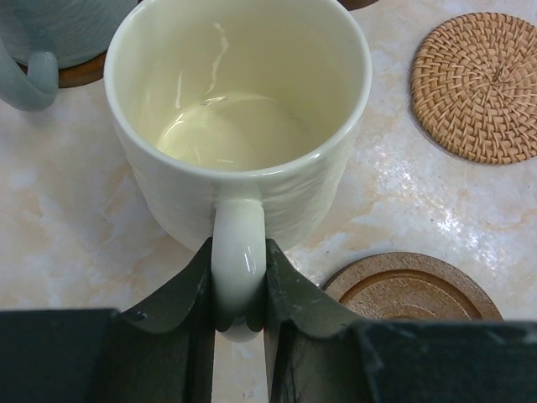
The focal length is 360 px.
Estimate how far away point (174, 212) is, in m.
0.139
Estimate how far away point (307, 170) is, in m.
0.117
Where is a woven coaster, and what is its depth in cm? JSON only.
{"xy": [490, 75], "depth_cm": 21.9}
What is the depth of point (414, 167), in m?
0.216
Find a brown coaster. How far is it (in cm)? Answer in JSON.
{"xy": [398, 285], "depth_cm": 19.6}
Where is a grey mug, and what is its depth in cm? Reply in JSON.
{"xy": [48, 34], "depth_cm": 18.8}
